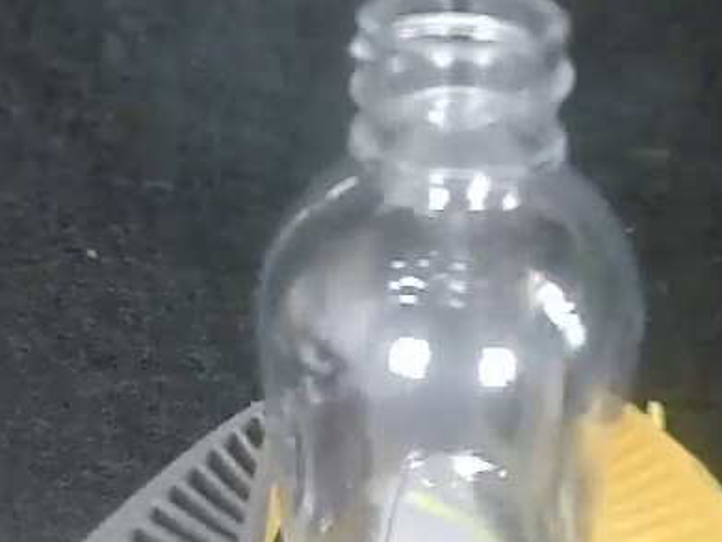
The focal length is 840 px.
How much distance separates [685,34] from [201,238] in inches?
2.55

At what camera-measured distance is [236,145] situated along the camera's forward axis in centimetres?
10.5

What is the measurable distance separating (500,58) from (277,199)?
35 mm

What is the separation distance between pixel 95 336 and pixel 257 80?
52mm

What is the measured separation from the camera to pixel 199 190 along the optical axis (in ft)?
0.360

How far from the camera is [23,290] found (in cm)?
12.7

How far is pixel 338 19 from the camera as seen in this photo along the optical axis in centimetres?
9.3

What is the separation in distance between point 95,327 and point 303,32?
59 millimetres

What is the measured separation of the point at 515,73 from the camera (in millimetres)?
87

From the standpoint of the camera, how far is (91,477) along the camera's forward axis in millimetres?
152

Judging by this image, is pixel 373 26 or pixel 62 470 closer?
pixel 373 26

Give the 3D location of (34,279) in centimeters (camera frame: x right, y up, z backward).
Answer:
(-4.7, -0.1, -12.5)

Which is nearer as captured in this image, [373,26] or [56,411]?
[373,26]

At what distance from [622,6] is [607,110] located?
11 millimetres

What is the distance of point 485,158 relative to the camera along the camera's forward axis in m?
0.092

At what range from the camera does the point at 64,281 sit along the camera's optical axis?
4.88 inches

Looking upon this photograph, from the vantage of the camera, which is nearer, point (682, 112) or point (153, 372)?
point (682, 112)

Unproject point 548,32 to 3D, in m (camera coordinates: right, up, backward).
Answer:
(0.019, 0.025, -0.087)

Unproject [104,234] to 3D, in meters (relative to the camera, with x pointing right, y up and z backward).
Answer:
(-0.034, 0.005, -0.117)

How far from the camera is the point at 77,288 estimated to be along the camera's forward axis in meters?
0.124

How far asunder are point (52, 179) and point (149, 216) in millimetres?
13
